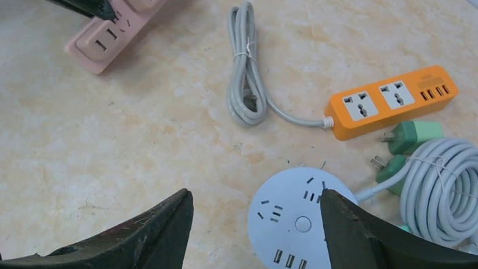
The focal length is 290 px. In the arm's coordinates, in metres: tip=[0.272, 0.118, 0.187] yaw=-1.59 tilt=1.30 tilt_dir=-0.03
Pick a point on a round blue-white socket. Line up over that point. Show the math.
Round blue-white socket: pixel (284, 217)
Going straight down, the gripper lands at: (253, 240)
Offset right in the picture ≈ 0.030 m
Offset up in the picture ≈ 0.020 m
Picture right, in the arm's axes = (cos(yaw), sin(yaw)) = (cos(-1.59), sin(-1.59)) = (-0.019, -1.000)
Picture up, in the arm's axes = (-sin(yaw), cos(yaw)) = (1.000, -0.019)
Move = offset right × picture right + offset up × picture up = 0.030 × (-0.019, -1.000) + 0.020 × (1.000, -0.019) = (0.019, -0.030) m
Goal = tip + move = (0.272, 0.118) + (0.019, -0.030) = (0.291, 0.088) m
Distance to move = √(0.019² + (-0.030)²) = 0.036 m
Lined up before the move (within 0.02 m)? 0.036 ≥ 0.02, so no
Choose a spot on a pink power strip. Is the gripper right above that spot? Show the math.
Pink power strip: pixel (95, 46)
Going straight down, the gripper lands at: (253, 240)
Offset right in the picture ≈ -0.188 m
Offset up in the picture ≈ 0.213 m
Picture right, in the arm's axes = (cos(yaw), sin(yaw)) = (cos(-1.59), sin(-1.59)) = (-0.019, -1.000)
Picture up, in the arm's axes = (-sin(yaw), cos(yaw)) = (1.000, -0.019)
Move = offset right × picture right + offset up × picture up = -0.188 × (-0.019, -1.000) + 0.213 × (1.000, -0.019) = (0.217, 0.184) m
Goal = tip + move = (0.272, 0.118) + (0.217, 0.184) = (0.489, 0.302) m
Distance to move = √(0.217² + 0.184²) = 0.285 m
Lined up (within 0.02 m)? 0.285 ≥ 0.02, so no
